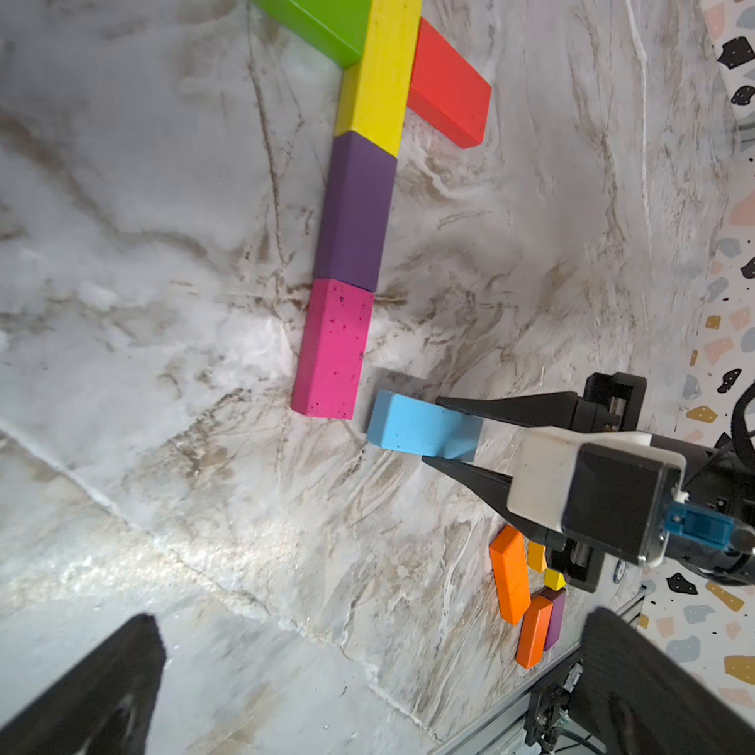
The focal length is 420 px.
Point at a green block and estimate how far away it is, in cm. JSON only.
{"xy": [323, 27], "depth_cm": 16.9}
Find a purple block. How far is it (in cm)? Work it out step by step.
Pixel: (360, 184)
Opposite edges: (323, 205), (388, 215)
Size in pixels = sqrt((388 - 323)**2 + (215 - 205)**2) = 66 px
Actual size ~ 3.2 cm
Distance = focal length * actual size / size in pixels = 420 * 3.2 / 66 = 20.4 cm
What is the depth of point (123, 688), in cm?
8.0
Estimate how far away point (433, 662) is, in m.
0.329
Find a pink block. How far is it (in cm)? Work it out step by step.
Pixel: (339, 305)
Opposite edges: (302, 344), (363, 355)
Size in pixels = sqrt((363 - 302)**2 + (355 - 344)**2) = 62 px
Actual size ~ 3.1 cm
Distance = focal length * actual size / size in pixels = 420 * 3.1 / 62 = 21.0 cm
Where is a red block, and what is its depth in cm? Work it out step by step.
Pixel: (448, 90)
Opposite edges: (417, 115), (469, 63)
Size in pixels = sqrt((469 - 417)**2 + (115 - 63)**2) = 74 px
Actual size ~ 3.8 cm
Distance = focal length * actual size / size in pixels = 420 * 3.8 / 74 = 21.6 cm
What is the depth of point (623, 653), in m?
0.078
